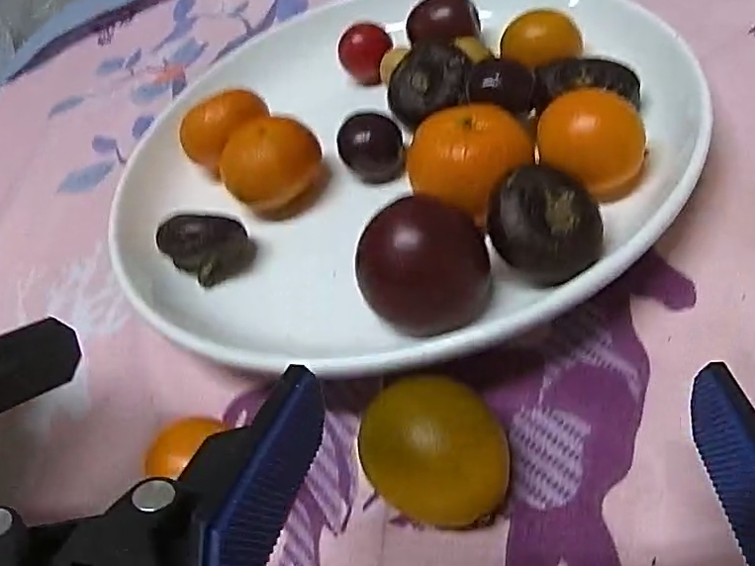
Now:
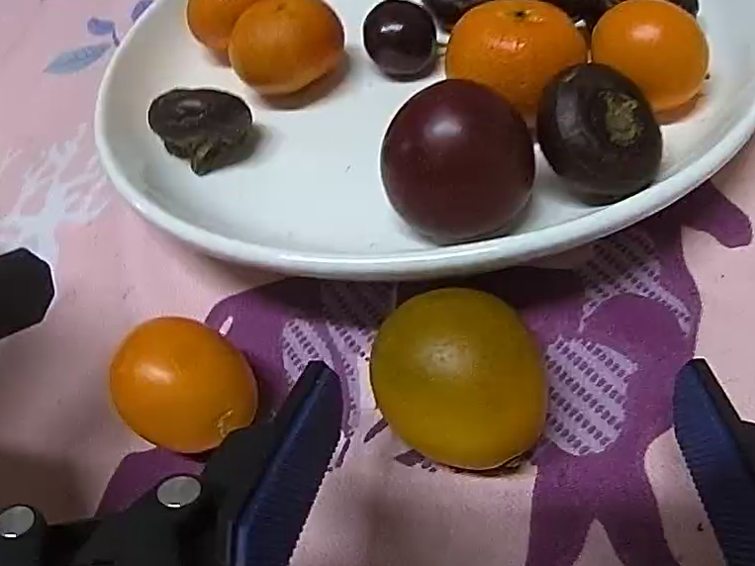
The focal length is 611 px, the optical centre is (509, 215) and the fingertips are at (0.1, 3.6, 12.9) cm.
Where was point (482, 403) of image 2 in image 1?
[451, 470]
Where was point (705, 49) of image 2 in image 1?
[640, 129]
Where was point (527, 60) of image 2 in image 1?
[474, 166]
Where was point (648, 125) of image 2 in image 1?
[587, 212]
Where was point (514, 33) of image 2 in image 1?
[462, 141]
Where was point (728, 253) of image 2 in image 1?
[674, 316]
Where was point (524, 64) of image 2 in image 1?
[472, 170]
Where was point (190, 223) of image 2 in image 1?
[200, 336]
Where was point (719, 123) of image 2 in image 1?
[658, 195]
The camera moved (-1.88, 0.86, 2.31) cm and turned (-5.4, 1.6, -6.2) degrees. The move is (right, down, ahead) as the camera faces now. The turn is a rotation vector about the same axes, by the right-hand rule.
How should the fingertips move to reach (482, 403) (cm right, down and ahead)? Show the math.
Match in image 1: (451, 470)
Lens distortion: too large to triangulate
Depth ≈ 11.6 cm
Right of the camera = (x - centre x) * depth / focal length = (482 - 509) * 11.6 / 611 = -0.5 cm
Down from the camera = (y - centre y) * depth / focal length = (403 - 215) * 11.6 / 611 = 3.6 cm
Offset = (right, down, depth) - fingertips = (-0.5, 3.6, 11.6) - (0.1, 3.6, 12.9) = (-0.6, 0.0, -1.3) cm
Between the fingers? yes
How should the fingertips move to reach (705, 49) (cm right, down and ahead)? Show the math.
Match in image 1: (640, 129)
Lens distortion: too large to triangulate
Depth ≈ 18.1 cm
Right of the camera ≈ 6.2 cm
Down from the camera ≈ -5.2 cm
Offset = (right, down, depth) - fingertips = (6.2, -5.2, 18.1) - (0.1, 3.6, 12.9) = (6.1, -8.8, 5.2) cm
Between the fingers? no
